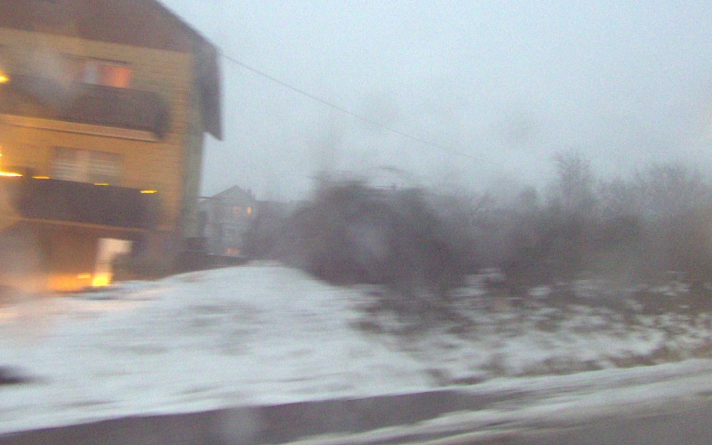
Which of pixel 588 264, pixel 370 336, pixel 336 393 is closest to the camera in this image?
pixel 336 393

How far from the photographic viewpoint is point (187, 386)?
6.61 metres

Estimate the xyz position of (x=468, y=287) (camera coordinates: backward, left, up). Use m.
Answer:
(-11.02, -2.00, -1.11)

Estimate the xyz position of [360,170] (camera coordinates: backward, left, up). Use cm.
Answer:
(-1110, -6, 87)

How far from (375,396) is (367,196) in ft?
13.2

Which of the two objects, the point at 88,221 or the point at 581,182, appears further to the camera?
the point at 88,221

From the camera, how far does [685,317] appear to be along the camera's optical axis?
14646mm

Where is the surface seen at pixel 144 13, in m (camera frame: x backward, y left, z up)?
(-1.34, 0.46, 0.43)

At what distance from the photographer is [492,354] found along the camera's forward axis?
9.56 metres

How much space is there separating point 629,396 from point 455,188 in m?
4.82

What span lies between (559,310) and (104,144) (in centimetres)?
1416

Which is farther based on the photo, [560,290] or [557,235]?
[557,235]

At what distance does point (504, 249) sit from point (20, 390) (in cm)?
897

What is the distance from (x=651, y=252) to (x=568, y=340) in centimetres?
516

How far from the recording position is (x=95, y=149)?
18.9 meters

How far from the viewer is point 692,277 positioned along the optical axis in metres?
15.9

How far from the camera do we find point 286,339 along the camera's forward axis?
8.02 m

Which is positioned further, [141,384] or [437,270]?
[437,270]

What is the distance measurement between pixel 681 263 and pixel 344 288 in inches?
446

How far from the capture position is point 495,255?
11768 millimetres

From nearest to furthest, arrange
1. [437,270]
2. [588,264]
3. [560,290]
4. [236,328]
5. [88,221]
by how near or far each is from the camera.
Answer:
[236,328] → [437,270] → [560,290] → [588,264] → [88,221]

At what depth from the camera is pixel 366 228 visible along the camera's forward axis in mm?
10524

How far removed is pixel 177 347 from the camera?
282 inches
